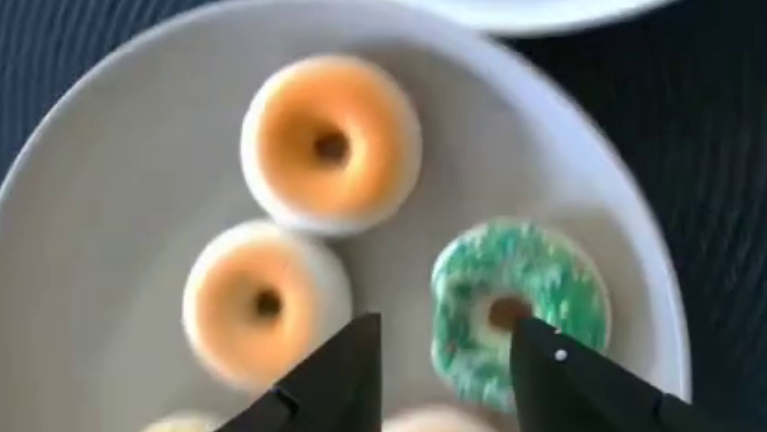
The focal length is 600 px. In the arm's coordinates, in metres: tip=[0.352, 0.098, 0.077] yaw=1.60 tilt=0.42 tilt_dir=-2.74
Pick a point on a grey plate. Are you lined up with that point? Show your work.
Grey plate: pixel (84, 201)
Going straight down, the gripper lands at: (472, 325)
Offset right in the image ≈ -0.117 m
Offset up in the image ≈ 0.035 m
Image right, in the arm's axes = (cos(yaw), sin(yaw)) = (cos(1.60), sin(1.60)) = (-0.029, 1.000)
Image up, in the arm's axes = (-sin(yaw), cos(yaw)) = (-1.000, -0.029)
Move = offset right × image right + offset up × image up = -0.117 × (-0.029, 1.000) + 0.035 × (-1.000, -0.029) = (-0.032, -0.118) m
Goal = tip + move = (0.352, 0.098) + (-0.032, -0.118) = (0.320, -0.020) m
Distance to move = √((-0.032)² + (-0.118)²) = 0.122 m
Lined up (within 0.02 m)? 0.122 ≥ 0.02, so no
